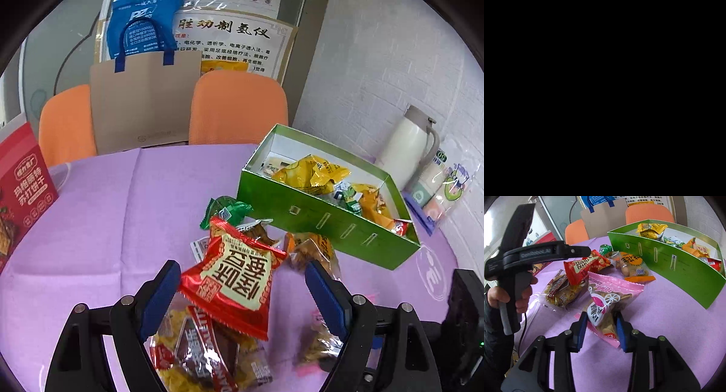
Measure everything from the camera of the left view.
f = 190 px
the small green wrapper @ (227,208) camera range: 8.3in
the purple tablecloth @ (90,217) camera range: 7.7in
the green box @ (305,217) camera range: 8.5in
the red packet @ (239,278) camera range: 5.5in
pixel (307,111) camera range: 33.9in
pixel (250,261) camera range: 6.0in
